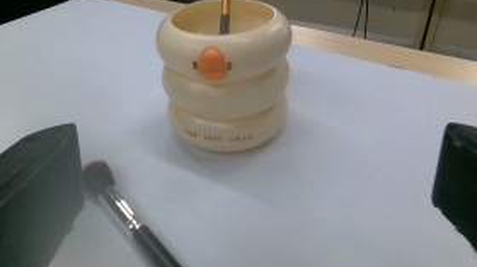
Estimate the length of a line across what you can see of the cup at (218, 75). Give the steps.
Physical span ≈ 9.6 cm
Edges: (162, 75), (288, 75)
Span in pixels = 288 - 162 = 126 px
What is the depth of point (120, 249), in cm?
22.9
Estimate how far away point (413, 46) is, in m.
1.442
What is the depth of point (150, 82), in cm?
40.2
